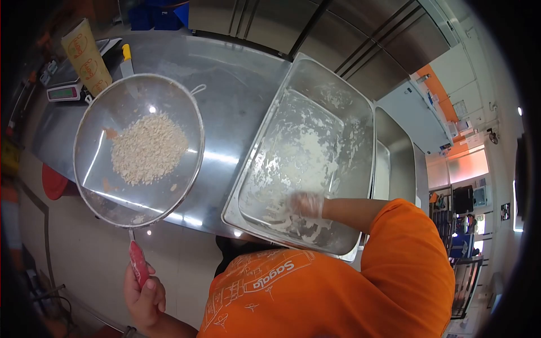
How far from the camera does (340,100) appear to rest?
534 mm

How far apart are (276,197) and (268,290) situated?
0.277 meters

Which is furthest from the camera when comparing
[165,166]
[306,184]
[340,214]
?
[306,184]

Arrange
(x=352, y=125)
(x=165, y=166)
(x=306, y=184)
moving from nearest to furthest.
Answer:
(x=165, y=166)
(x=306, y=184)
(x=352, y=125)

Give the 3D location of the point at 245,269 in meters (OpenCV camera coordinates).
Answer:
(-0.038, 0.190, 0.317)

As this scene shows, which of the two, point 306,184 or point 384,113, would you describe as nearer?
point 306,184

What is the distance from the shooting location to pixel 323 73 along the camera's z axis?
47.0cm

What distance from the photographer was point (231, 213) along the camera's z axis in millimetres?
282

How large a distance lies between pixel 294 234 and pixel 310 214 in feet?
0.337

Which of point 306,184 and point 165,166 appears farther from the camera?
point 306,184

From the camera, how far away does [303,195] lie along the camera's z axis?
1.348ft

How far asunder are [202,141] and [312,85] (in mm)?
491

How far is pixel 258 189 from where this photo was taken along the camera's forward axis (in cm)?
46.1

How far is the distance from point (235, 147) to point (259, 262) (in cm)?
30.4

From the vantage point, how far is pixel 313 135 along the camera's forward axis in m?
0.557

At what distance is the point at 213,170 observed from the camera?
45.1 cm

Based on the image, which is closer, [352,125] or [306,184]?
[306,184]

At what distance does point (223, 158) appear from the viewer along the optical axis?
17.64 inches

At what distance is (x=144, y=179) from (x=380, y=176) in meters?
0.851

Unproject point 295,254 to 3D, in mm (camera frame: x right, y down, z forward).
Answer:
(52, 128, 261)

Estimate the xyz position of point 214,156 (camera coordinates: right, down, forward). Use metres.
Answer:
(-0.133, -0.053, 0.444)

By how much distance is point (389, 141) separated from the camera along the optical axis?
24.61 inches

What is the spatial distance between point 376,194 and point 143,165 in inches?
32.69
